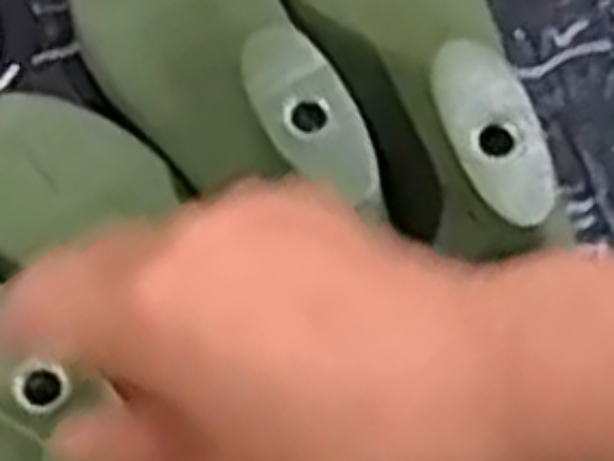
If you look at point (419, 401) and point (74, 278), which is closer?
point (419, 401)

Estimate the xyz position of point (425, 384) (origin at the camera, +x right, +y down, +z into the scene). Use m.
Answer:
(0.024, 0.031, 0.320)

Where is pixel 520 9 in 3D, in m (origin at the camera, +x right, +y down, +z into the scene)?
(0.079, -0.082, 0.595)

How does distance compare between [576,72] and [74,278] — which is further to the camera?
[576,72]

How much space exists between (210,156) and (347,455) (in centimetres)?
23.3

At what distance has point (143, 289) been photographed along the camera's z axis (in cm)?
33.5

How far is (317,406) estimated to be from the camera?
323 millimetres

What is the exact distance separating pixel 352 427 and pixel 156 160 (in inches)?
9.61

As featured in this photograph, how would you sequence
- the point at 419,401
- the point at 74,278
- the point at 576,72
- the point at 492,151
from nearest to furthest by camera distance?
the point at 419,401
the point at 74,278
the point at 492,151
the point at 576,72

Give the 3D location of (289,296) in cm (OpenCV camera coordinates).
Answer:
(-0.4, 1.4, 33.3)

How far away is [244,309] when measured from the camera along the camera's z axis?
33.1cm

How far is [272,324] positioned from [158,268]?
0.091 ft

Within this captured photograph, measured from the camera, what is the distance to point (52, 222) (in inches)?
20.78

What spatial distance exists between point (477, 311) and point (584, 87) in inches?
10.40

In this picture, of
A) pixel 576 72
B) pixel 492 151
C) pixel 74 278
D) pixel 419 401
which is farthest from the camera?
pixel 576 72

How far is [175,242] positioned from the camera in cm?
34.3

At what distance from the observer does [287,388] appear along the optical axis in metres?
0.325

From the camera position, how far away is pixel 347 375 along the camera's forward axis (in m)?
0.323

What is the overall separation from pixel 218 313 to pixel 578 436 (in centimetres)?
7.7

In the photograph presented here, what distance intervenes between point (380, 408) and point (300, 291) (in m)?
0.031

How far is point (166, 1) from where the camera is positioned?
57.7cm

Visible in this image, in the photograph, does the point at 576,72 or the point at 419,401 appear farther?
the point at 576,72

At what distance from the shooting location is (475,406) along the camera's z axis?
1.042ft
